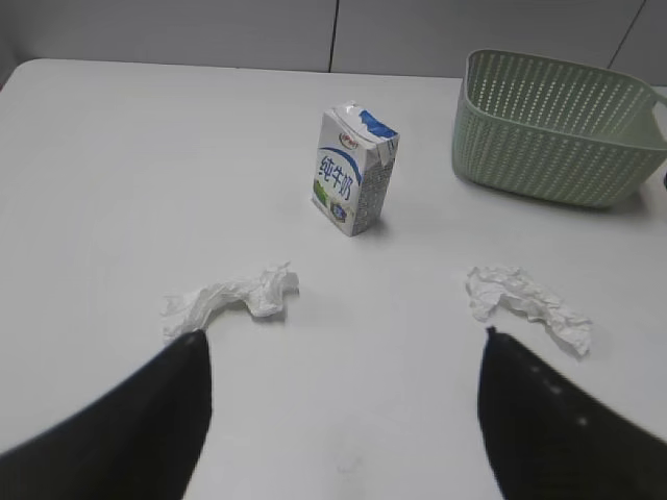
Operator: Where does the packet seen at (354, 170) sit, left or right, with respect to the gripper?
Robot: right
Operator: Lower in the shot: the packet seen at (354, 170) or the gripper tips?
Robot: the gripper tips
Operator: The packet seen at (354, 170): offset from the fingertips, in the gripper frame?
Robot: right: 1.3 centimetres, down: 3.2 centimetres and forward: 31.7 centimetres
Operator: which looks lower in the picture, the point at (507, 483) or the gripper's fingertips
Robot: the point at (507, 483)
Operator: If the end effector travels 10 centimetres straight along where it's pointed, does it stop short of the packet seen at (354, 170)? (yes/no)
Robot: yes
